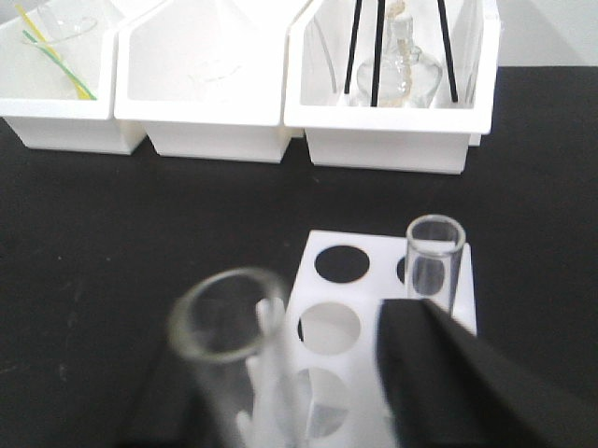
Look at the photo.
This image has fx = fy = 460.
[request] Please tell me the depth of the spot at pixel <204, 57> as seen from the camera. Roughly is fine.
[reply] Maybe 526 millimetres.
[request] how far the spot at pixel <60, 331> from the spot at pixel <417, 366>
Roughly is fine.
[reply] Around 288 millimetres, point to point.
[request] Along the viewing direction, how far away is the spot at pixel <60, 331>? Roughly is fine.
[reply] Somewhere near 305 millimetres.
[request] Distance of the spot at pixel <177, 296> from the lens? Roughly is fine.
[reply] Around 316 millimetres.
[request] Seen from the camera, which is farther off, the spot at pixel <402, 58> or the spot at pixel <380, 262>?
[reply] My answer is the spot at pixel <402, 58>.
